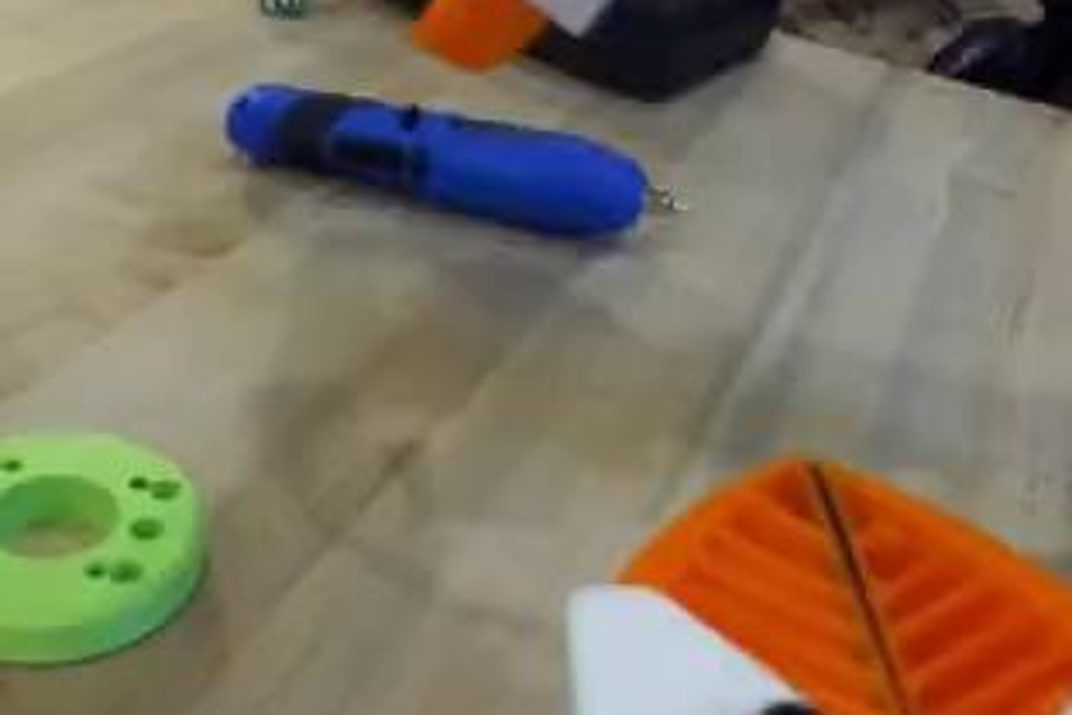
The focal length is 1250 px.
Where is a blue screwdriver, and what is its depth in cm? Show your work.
Position in the image: (517, 177)
Edges: (227, 117), (675, 207)
Size in pixels = √((675 − 227)² + (207 − 117)²) = 457 px
Physical size ≈ 23.2 cm
Distance = focal length × physical size ÷ size in pixels = 1250 × 23.2 ÷ 457 = 63.5 cm
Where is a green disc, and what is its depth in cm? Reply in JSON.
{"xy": [53, 541], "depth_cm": 39.0}
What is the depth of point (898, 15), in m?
1.54
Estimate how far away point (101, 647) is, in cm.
35.7
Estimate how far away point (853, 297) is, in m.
0.60
